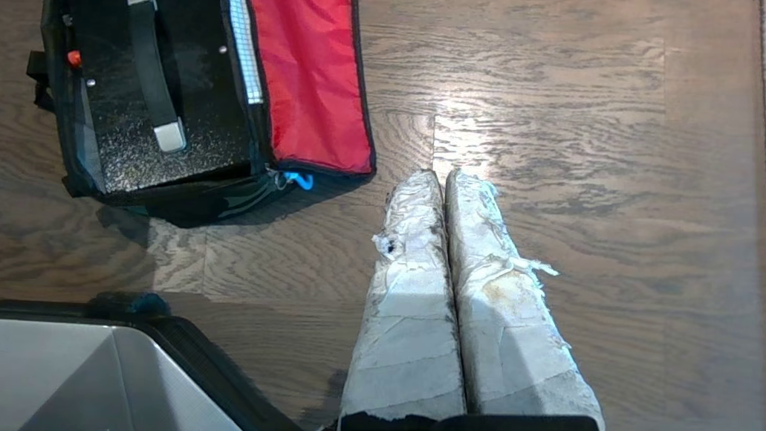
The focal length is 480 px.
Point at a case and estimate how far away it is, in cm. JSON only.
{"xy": [145, 87], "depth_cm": 47.6}
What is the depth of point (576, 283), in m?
0.601
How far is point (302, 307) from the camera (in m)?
0.599
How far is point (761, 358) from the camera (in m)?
0.605
